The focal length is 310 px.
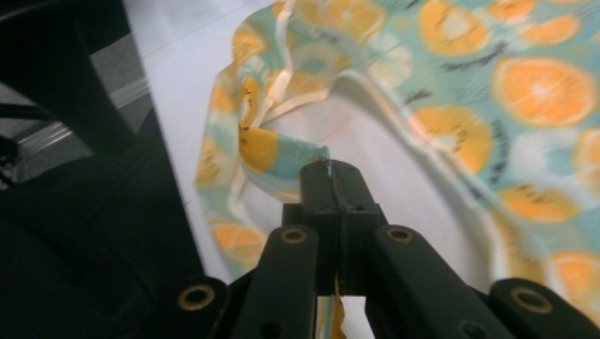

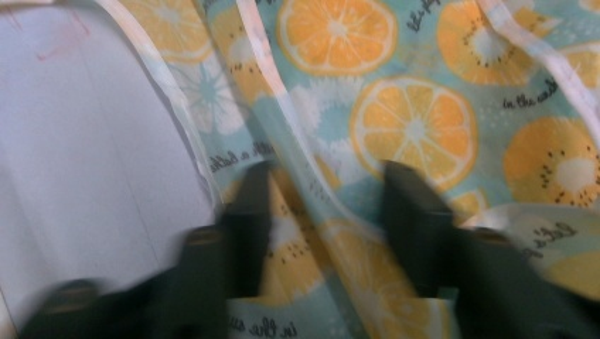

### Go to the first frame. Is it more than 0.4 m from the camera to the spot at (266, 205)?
No

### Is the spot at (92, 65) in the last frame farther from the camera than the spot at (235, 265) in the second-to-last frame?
No

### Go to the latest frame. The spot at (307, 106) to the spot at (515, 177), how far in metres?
0.082

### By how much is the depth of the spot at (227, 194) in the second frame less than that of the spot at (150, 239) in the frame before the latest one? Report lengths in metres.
0.112

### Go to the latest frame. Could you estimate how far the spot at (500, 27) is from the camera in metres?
0.134

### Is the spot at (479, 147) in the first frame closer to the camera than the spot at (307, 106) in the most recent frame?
No

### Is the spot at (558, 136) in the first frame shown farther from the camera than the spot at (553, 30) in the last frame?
Yes

